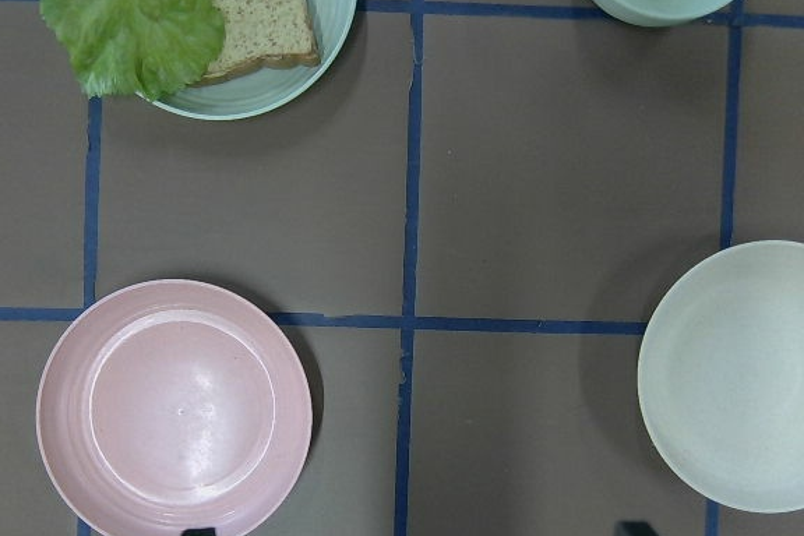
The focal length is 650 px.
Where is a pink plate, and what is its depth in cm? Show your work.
Location: (175, 413)
Opposite edges: (36, 416), (311, 416)
Size in pixels = 311 - 36 = 275 px
Physical size ~ 20.4 cm
Distance = focal length * physical size / size in pixels = 650 * 20.4 / 275 = 48.2 cm
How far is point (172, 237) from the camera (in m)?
0.491
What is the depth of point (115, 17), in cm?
42.9
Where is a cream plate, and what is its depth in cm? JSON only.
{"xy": [734, 374], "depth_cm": 49.3}
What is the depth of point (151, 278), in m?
0.493
